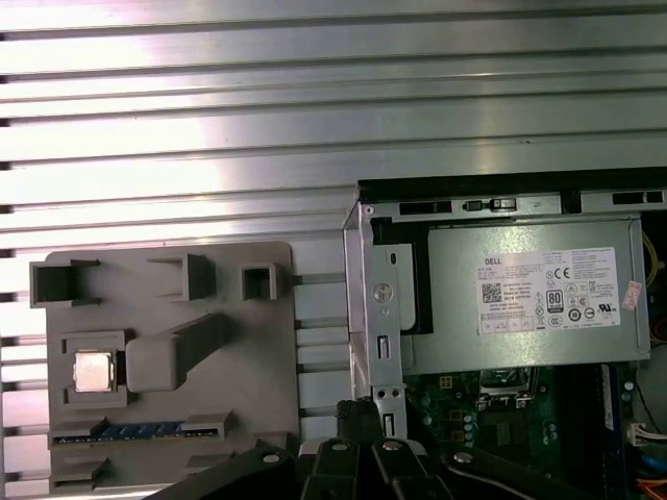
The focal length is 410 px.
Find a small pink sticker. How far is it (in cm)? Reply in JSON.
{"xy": [632, 299], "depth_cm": 22.0}
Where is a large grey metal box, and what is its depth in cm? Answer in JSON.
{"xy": [520, 349], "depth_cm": 21.8}
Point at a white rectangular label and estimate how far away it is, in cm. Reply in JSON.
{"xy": [559, 291], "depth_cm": 21.9}
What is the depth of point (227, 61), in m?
0.379
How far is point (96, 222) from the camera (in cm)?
37.2
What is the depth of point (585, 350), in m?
0.219
